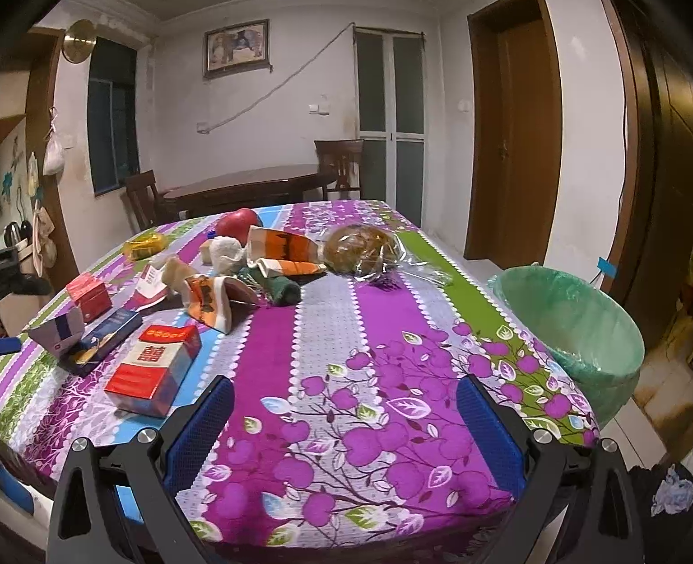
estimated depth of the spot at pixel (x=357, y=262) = 32.4 cm.
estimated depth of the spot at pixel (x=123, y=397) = 13.0 cm.
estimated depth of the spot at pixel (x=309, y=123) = 218.9 cm.
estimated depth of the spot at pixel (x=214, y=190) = 132.0 cm.
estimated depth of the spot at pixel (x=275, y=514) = 9.3 cm.
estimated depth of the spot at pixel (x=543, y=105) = 118.9 cm.
